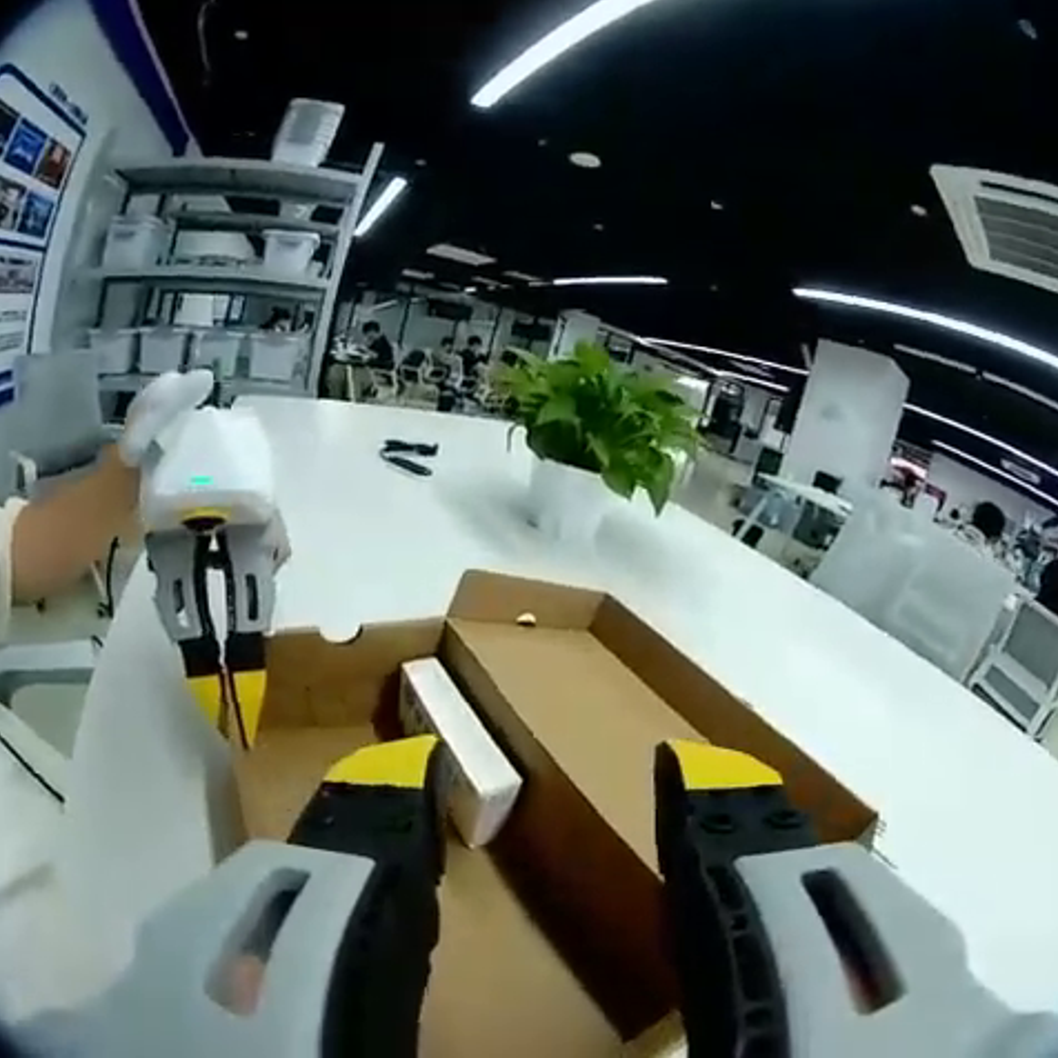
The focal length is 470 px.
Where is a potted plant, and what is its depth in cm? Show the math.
Pixel: (610, 425)
Endpoints: (534, 451), (690, 406)
Size in pixels = √((690 - 534)² + (451 - 406)²) = 162 px
Real size ≈ 26.5 cm
Depth = focal length · real size / size in pixels = 470 · 26.5 / 162 = 76.9 cm
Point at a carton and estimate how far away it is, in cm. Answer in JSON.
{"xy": [579, 667], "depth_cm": 33.3}
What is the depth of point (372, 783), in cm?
8.2
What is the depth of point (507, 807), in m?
0.235
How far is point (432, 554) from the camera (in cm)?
61.8
